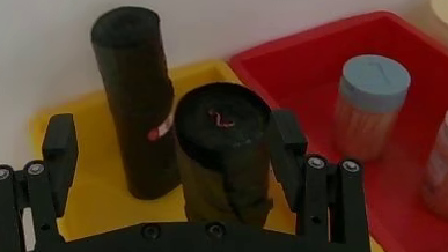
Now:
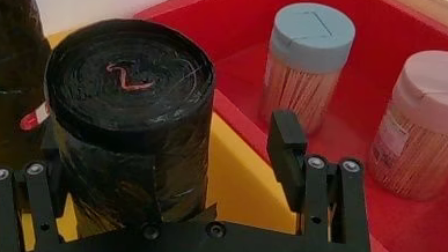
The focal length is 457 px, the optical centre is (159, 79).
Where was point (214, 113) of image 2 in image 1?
hidden
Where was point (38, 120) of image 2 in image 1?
[159, 134]
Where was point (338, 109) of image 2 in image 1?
[400, 142]
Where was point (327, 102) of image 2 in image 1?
[386, 136]
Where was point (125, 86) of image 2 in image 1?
[224, 123]
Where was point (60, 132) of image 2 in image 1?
[187, 146]
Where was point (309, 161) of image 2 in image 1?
on the gripper
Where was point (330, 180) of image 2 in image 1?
on the gripper
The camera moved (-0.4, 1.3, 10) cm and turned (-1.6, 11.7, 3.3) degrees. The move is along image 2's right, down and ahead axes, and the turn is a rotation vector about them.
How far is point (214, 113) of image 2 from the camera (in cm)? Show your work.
Same point in image 1: hidden, so can't triangulate
Depth by eye ≈ 25.2 cm
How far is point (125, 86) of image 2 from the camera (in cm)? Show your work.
Same point in image 1: (224, 123)
Lens distortion: small
With the camera's turn undone = (224, 123) rotated by (1.6, -11.7, -3.3) degrees = (132, 109)
Shift in y = 109 − 86 = 23 px
Pixels from centre = 109 − 79 = 30 px
Depth = (focal length × move down − pixels from centre × move ahead) ÷ shift = (457 × 1.3 − 30 × 10) ÷ 23 = (594.1 − 300) ÷ 23 = 294.1 ÷ 23 = 12.8 cm
